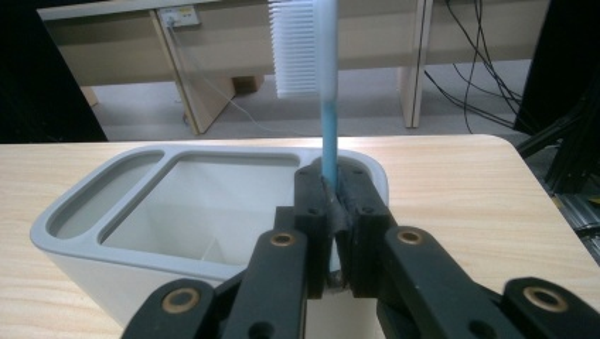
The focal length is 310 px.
Input: Do you think point (65, 81) or point (187, 247) is closer to the camera?
Output: point (187, 247)
Input: Check: point (241, 202) nearer than 9 cm to camera?
Output: no
Input: Estimate, in the real 3D scene, the distance from point (241, 202) to point (29, 219).
Output: 28.5 cm
